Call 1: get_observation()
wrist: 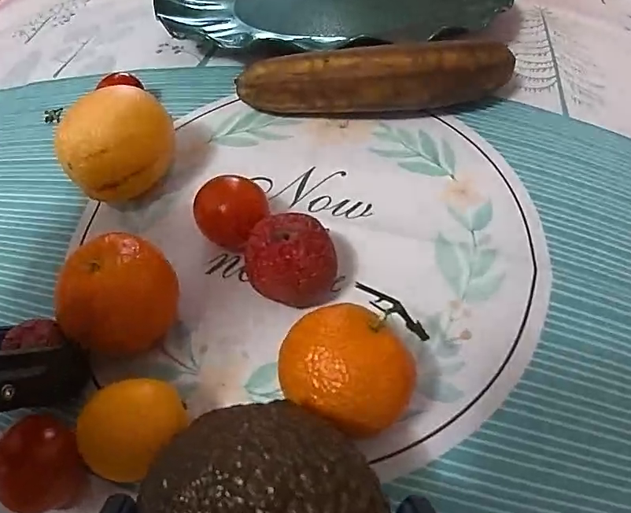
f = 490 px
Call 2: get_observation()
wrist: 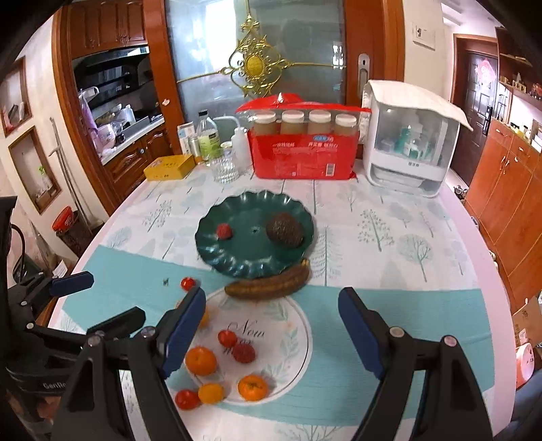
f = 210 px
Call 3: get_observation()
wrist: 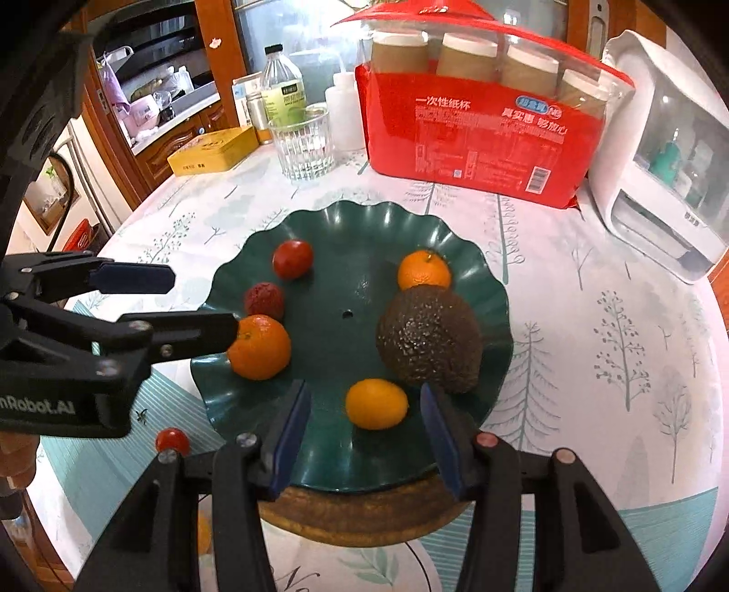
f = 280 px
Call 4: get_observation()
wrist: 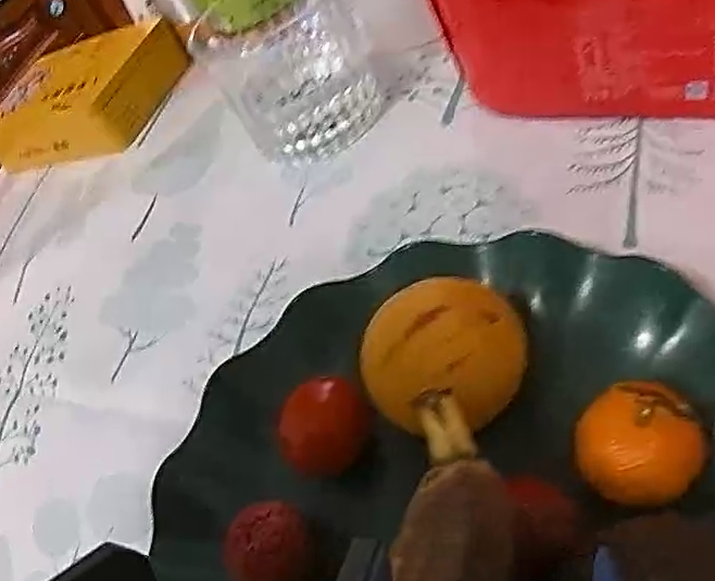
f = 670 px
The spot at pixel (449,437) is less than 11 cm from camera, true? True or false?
false
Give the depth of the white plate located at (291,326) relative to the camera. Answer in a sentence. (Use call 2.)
The white plate located at (291,326) is at a depth of 29.3 cm.
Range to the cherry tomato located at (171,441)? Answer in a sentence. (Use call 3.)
Along the camera's viewing axis, the cherry tomato located at (171,441) is 14.9 cm out.
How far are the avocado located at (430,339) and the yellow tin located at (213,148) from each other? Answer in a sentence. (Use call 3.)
In the real scene, the avocado located at (430,339) and the yellow tin located at (213,148) are separated by 46.5 cm, point to point.
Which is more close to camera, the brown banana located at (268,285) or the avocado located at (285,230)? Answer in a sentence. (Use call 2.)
Of the brown banana located at (268,285) and the avocado located at (285,230), the camera is closer to the brown banana.
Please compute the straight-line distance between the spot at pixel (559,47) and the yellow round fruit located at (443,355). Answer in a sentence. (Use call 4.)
The distance from the spot at pixel (559,47) to the yellow round fruit located at (443,355) is 15.5 cm.
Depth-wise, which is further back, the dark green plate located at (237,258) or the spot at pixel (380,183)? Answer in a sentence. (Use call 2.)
Of the dark green plate located at (237,258) and the spot at pixel (380,183), the more distant from the viewpoint is the spot at pixel (380,183).
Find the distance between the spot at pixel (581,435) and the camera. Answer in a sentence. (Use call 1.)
The spot at pixel (581,435) appears at a camera distance of 13.6 cm.
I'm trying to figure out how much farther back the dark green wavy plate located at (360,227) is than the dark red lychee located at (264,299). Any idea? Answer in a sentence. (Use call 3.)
The dark green wavy plate located at (360,227) is more remote from the camera than the dark red lychee located at (264,299) by 5.5 cm.
